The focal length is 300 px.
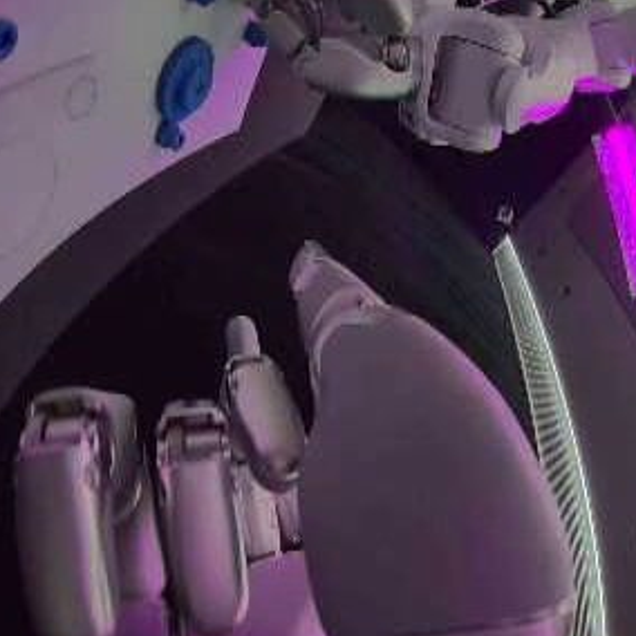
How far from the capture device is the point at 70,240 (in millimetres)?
195

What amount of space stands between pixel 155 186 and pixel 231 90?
122 mm

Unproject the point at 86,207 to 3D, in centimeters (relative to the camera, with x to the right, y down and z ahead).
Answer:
(-17.8, -7.4, 19.2)

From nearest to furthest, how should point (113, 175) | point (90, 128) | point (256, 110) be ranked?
point (90, 128) → point (113, 175) → point (256, 110)

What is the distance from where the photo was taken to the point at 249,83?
0.337m

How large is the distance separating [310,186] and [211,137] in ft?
3.389

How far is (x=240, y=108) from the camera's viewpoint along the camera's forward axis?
0.358m

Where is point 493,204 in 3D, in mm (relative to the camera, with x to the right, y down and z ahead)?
(1643, -909, 2535)

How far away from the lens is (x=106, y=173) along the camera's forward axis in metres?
0.197

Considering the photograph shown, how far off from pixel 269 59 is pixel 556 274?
2.283 metres

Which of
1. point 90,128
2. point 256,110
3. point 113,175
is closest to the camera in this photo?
point 90,128

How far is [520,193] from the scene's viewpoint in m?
2.413

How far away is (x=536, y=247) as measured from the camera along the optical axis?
2.129 metres

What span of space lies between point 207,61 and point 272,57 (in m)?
0.170

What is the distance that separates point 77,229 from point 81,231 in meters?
0.015

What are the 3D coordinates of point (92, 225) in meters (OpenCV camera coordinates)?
(-0.192, -0.070, 0.217)

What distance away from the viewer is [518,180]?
236.9 centimetres

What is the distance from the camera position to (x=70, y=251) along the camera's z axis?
201 mm

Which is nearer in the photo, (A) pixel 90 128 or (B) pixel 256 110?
(A) pixel 90 128

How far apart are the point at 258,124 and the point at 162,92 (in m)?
0.274

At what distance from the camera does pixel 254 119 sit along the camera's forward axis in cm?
42.2
